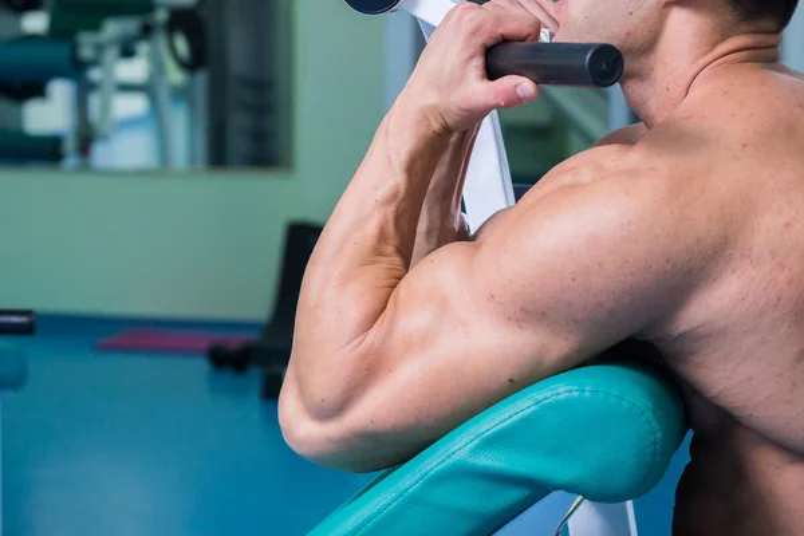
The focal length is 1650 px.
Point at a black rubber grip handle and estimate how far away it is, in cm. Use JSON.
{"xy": [558, 63], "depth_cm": 152.8}
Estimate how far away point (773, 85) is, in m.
1.622
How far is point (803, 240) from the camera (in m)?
1.528
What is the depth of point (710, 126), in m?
1.564
